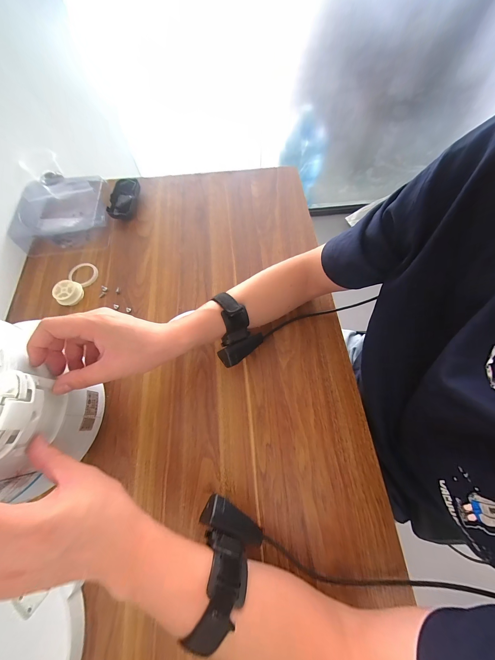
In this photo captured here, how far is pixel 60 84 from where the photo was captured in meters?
0.671

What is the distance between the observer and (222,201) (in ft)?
1.782

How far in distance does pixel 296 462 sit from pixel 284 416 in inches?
2.48

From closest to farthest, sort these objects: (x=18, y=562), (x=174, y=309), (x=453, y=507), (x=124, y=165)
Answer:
(x=18, y=562), (x=453, y=507), (x=174, y=309), (x=124, y=165)

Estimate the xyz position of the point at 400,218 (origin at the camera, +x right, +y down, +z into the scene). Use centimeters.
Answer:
(15.2, -11.1, 23.1)

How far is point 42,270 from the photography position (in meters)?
0.479

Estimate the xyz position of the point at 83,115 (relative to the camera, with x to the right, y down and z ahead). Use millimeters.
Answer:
(-531, -695, 749)

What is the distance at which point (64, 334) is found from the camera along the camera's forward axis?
0.230 meters

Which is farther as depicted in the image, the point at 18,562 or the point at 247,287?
the point at 247,287

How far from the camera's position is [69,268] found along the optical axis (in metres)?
0.480

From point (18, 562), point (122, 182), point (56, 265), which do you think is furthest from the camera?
point (122, 182)

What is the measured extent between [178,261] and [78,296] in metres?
0.194

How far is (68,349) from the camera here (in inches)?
10.51

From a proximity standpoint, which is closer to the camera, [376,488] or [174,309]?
[376,488]

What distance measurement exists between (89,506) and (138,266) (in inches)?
16.09

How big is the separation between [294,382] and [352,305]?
173 mm

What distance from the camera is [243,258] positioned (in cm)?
47.4

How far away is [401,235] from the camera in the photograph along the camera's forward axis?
0.234 m

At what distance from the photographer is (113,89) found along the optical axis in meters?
0.652

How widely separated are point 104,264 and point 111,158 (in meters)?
0.726

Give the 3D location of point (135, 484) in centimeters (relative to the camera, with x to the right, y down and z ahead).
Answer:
(-15.6, 21.5, 32.2)

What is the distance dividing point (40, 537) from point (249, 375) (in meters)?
0.270

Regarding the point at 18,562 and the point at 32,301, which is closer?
the point at 18,562
